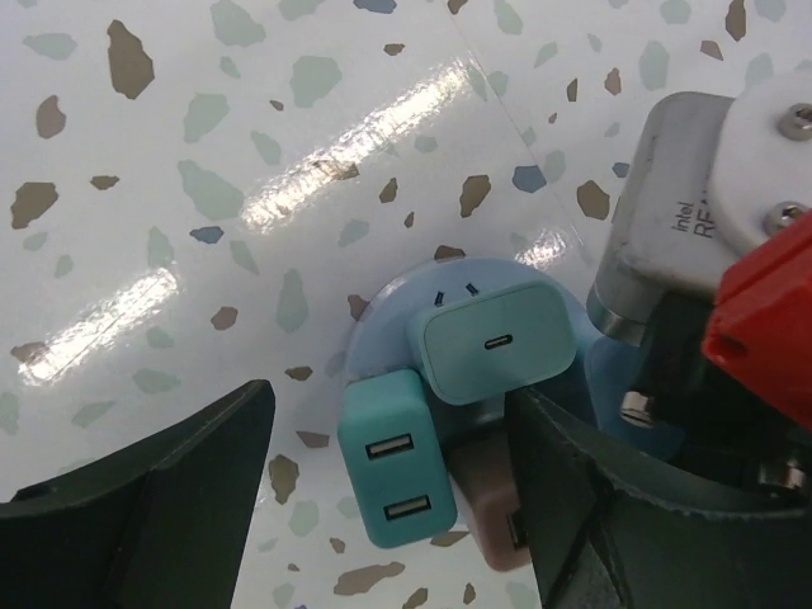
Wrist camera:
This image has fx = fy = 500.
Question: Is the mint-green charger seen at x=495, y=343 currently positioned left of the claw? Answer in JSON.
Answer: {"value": false}

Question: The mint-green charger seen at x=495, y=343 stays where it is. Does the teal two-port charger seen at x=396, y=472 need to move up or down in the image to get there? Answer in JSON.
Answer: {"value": "up"}

